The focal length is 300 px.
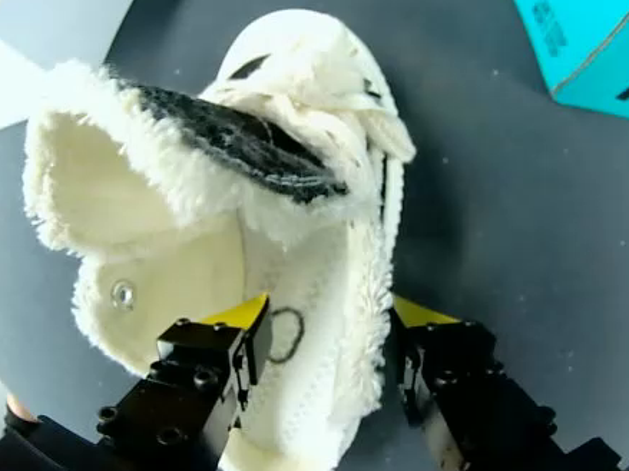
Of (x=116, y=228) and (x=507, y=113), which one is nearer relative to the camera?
(x=116, y=228)

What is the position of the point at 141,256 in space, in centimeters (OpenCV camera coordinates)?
(-5.6, 0.9, 8.7)

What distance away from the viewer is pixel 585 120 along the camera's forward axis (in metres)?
0.14

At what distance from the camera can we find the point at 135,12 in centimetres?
20.7

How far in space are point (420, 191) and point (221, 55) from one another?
6.54 inches

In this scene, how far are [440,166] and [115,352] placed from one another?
0.571 feet

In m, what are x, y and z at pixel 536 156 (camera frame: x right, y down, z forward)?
(0.137, -0.044, 0.146)

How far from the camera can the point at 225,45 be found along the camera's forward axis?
0.18 metres

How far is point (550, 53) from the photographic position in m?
0.13

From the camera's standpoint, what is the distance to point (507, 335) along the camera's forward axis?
145 millimetres

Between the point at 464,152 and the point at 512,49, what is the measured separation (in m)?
0.10

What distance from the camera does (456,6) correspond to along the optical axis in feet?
0.51

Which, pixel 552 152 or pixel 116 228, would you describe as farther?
pixel 552 152

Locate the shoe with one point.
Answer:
(215, 224)

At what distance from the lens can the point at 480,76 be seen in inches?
6.03

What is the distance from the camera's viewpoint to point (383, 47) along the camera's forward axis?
0.539ft

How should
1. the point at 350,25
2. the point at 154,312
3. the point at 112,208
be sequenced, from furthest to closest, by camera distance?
1. the point at 350,25
2. the point at 154,312
3. the point at 112,208
